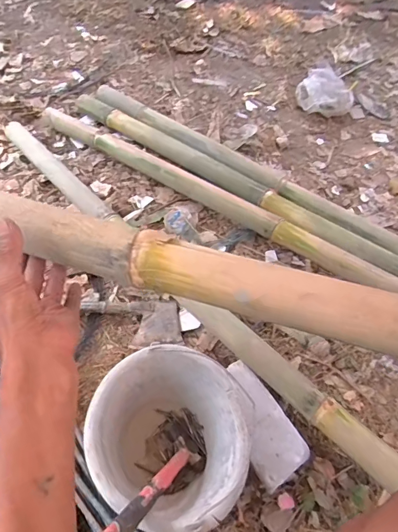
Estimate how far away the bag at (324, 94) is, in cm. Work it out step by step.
Edges: (295, 95), (353, 95)
Physical size ≈ 19.4 cm
Size in pixels = 353 - 295 = 58 px
Focal length ≈ 410 px
Depth = focal length * physical size / size in pixels = 410 * 19.4 / 58 = 137.1 cm
